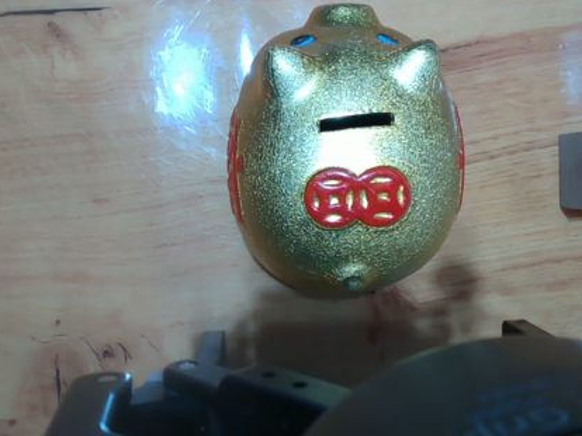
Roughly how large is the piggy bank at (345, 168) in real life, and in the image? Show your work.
Real size ≈ 15.8 cm
Edge pixels: (345, 4), (345, 294)
Apparent size = 294 − 4 = 290 px
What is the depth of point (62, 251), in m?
0.43
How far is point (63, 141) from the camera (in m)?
0.43
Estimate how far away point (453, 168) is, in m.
0.32
